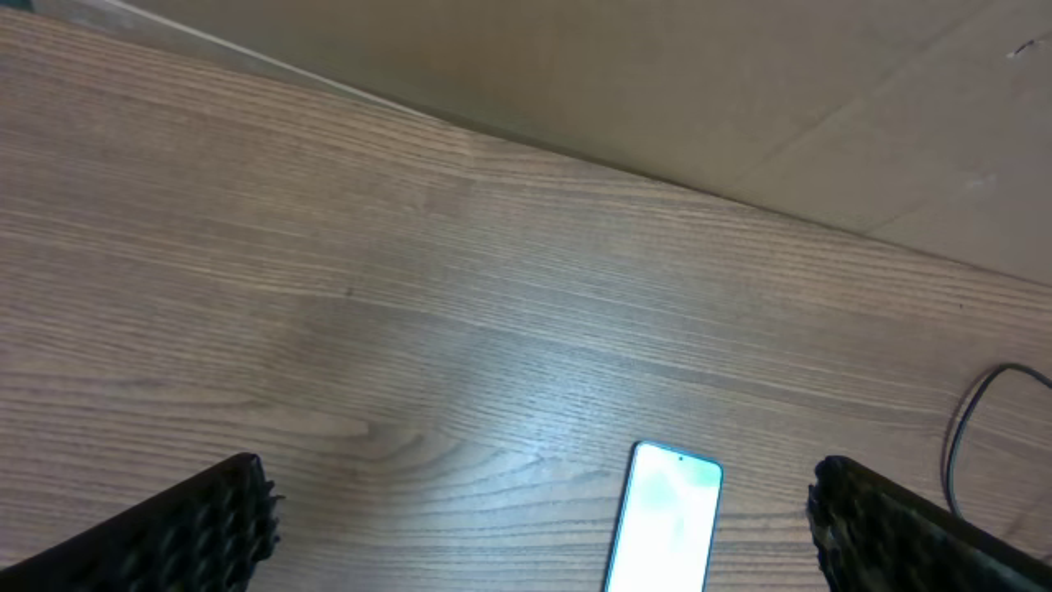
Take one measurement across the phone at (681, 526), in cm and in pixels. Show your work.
Actual span ≈ 7.9 cm
Edge pixels: (619, 514), (716, 533)
Span in pixels = √((716 - 619)² + (533 - 514)²) = 99 px
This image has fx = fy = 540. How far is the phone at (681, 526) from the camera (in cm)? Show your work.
Depth = focal length × actual span / span in pixels = 540 × 7.9 / 99 = 43.1 cm
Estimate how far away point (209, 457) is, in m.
0.368
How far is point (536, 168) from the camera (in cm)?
46.2
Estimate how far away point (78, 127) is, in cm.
40.1
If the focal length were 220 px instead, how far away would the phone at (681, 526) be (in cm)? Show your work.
Depth = focal length × actual span / span in pixels = 220 × 7.9 / 99 = 17.6 cm
